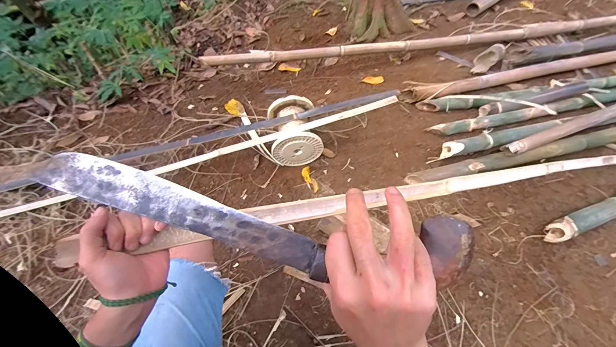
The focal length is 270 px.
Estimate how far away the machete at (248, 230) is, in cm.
24.0
